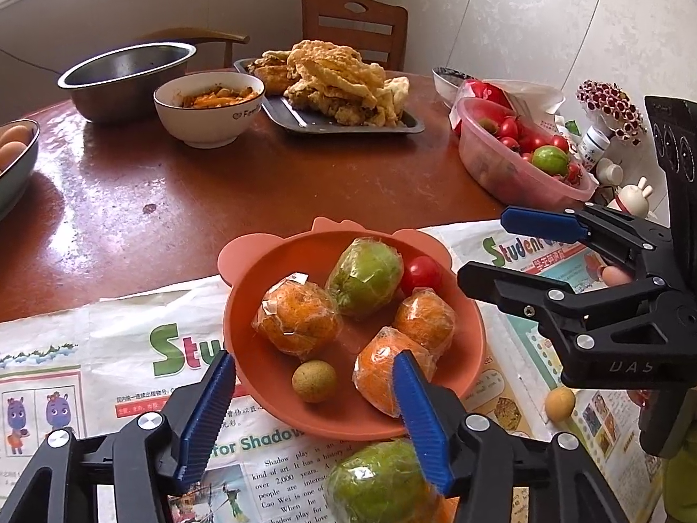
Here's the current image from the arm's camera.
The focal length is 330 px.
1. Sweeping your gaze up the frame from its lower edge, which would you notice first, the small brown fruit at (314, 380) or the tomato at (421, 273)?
the small brown fruit
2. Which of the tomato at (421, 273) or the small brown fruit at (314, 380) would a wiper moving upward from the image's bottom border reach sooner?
the small brown fruit
